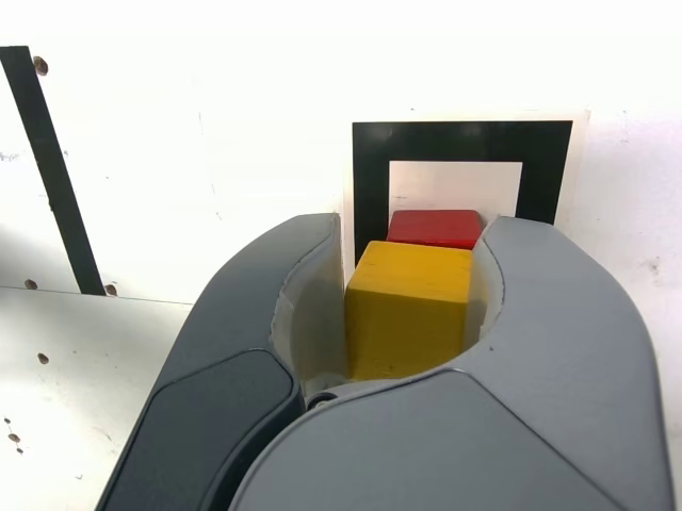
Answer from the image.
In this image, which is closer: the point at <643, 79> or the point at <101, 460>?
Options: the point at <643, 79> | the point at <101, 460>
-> the point at <643, 79>
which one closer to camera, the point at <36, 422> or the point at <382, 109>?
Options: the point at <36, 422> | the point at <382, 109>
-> the point at <382, 109>
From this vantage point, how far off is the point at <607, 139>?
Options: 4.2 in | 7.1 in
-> 7.1 in
